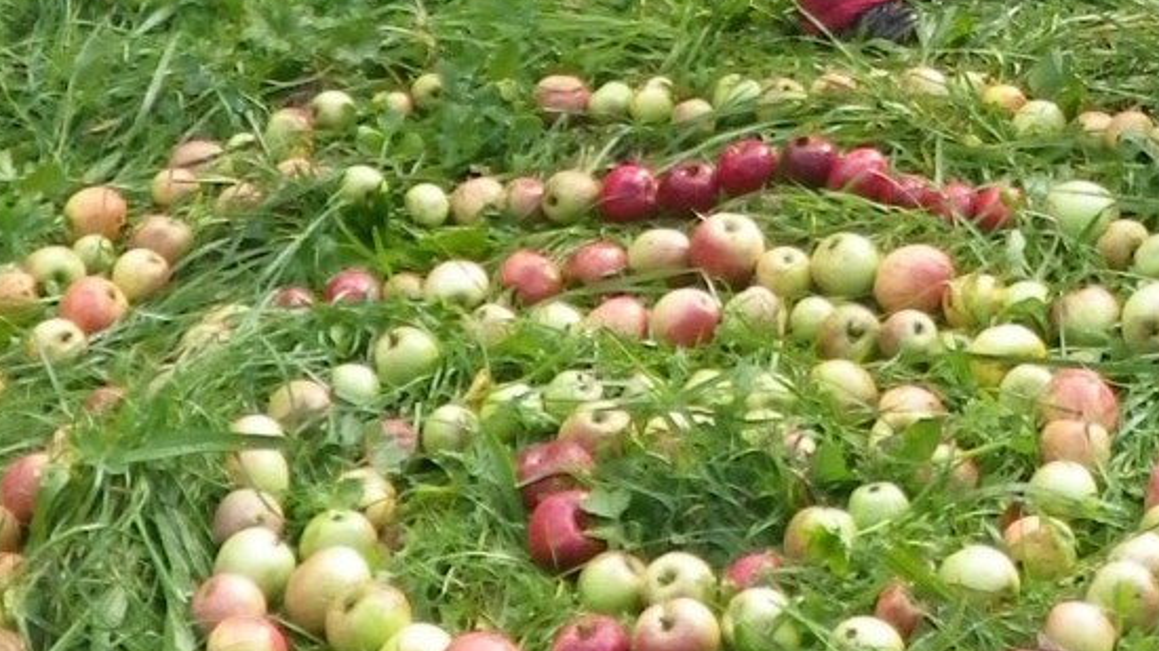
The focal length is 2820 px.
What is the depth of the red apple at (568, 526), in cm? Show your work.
Opposite edges: (563, 490), (563, 573)
True size ≈ 11.0 cm
Size in pixels = 573 - 490 = 83 px
Depth = focal length * true size / size in pixels = 2820 * 11.0 / 83 = 373.7 cm
